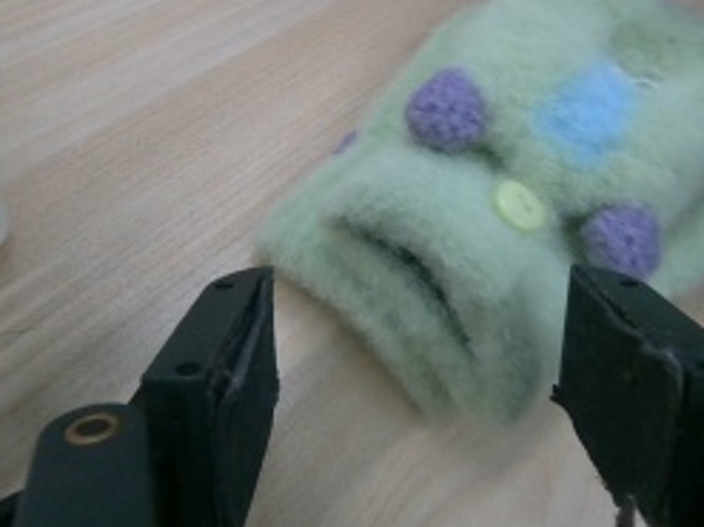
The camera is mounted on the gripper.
What's the distance from my viewpoint to the spot at pixel <360, 64>, in cm? No need to be exact. Use a full sentence.
As far as I can tell, the spot at pixel <360, 64> is 18 cm from the camera.
What's the distance from my viewpoint to the toy at <511, 183>, in cm? No need to be exact. Use a full sentence.
As far as I can tell, the toy at <511, 183> is 10 cm from the camera.
What's the distance from my viewpoint to the spot at pixel <220, 337>, in cm? No need to be exact. Use a full sentence.
As far as I can tell, the spot at pixel <220, 337> is 8 cm from the camera.
What's the distance from my viewpoint to the spot at pixel <72, 84>, in cm? No need to be exact. Use a full sentence.
As far as I can tell, the spot at pixel <72, 84> is 16 cm from the camera.
What's the distance from my viewpoint to the spot at pixel <314, 482>, in cm? No need to be exact. Use a full sentence.
As far as I can tell, the spot at pixel <314, 482> is 12 cm from the camera.
What's the distance from my viewpoint to the spot at pixel <220, 15>, in cm? No need to be exact. Use a full sentence.
As far as I can tell, the spot at pixel <220, 15> is 18 cm from the camera.
